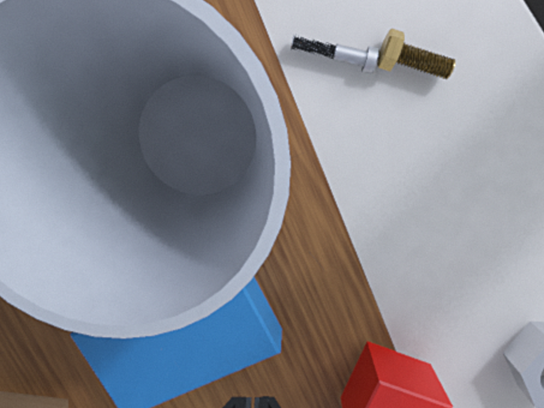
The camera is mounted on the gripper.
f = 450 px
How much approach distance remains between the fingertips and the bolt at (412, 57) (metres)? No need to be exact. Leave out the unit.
0.07
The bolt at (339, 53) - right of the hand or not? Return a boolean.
true
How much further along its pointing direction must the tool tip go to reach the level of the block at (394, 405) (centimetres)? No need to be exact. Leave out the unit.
4
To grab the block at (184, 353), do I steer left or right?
left
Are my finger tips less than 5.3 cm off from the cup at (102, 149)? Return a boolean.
false
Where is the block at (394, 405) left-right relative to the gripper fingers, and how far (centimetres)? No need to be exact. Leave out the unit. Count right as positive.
+5
